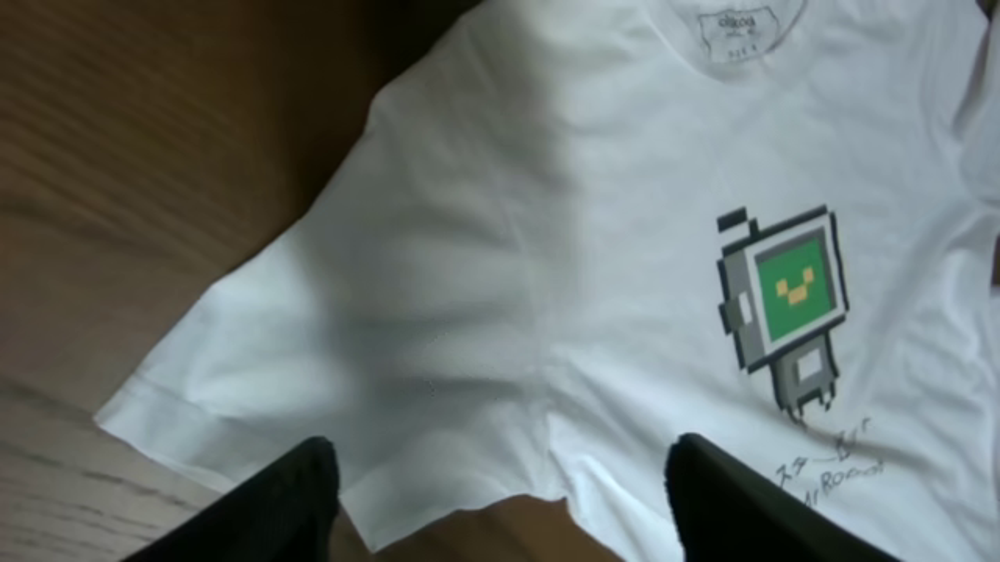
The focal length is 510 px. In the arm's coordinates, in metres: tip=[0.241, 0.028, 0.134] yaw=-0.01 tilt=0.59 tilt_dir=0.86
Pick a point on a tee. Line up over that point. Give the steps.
Tee: at (594, 234)
Where the gripper would land: (373, 350)
Gap right in the image ≈ 0.114 m
Gap up in the image ≈ 0.056 m
Image right, in the arm's axes = (cos(yaw), sin(yaw)) = (cos(-0.01), sin(-0.01)) = (1.000, -0.010)
Image up, in the arm's axes = (-sin(yaw), cos(yaw)) = (0.010, 1.000)
Move = gap right × image right + gap up × image up = 0.114 × (1.000, -0.010) + 0.056 × (0.010, 1.000) = (0.115, 0.055) m
Goal = tip + move = (0.241, 0.028) + (0.115, 0.055) = (0.356, 0.083) m
Length of the move = √(0.115² + 0.055²) = 0.127 m
Lined up to begin with (within 0.02 m)? 0.127 ≥ 0.02, so no
